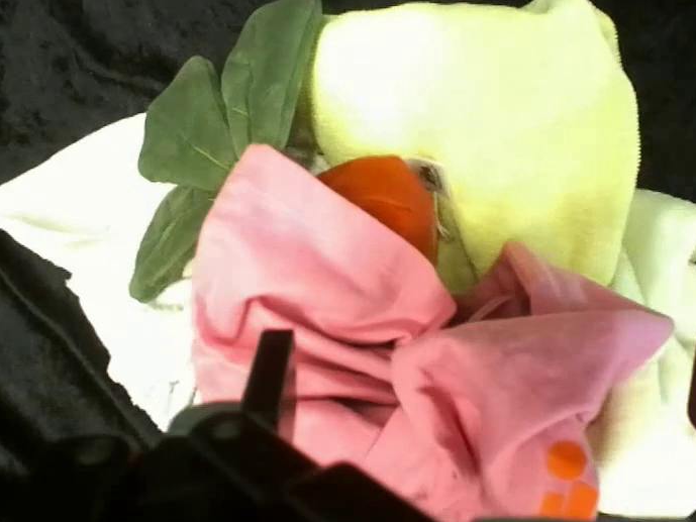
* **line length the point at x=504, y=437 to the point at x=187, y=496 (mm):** 155
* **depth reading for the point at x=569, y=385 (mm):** 253
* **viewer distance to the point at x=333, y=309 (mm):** 295
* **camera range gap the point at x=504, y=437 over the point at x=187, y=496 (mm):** 134
